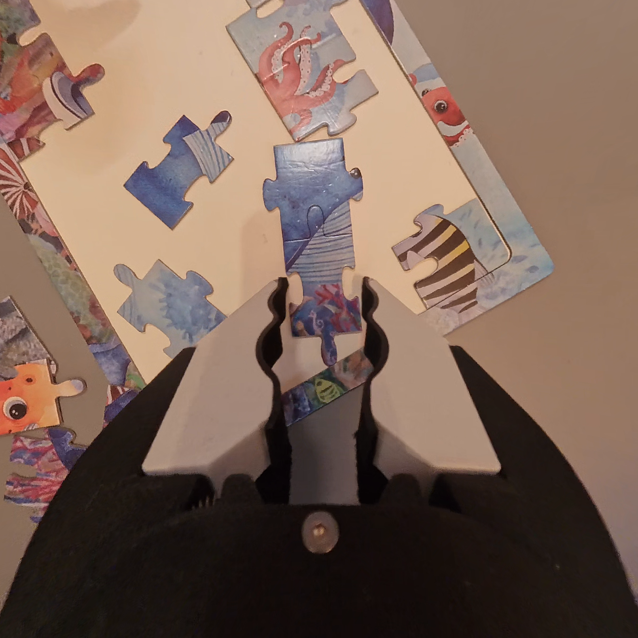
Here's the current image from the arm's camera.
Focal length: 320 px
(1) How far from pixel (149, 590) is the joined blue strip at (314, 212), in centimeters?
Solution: Roughly 14.4 centimeters in a straight line.
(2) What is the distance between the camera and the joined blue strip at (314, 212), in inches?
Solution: About 6.1 inches.
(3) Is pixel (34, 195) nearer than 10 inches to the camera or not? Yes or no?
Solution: yes
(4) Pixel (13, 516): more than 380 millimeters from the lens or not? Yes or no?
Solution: no
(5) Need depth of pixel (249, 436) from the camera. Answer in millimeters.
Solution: Its depth is about 68 millimeters.
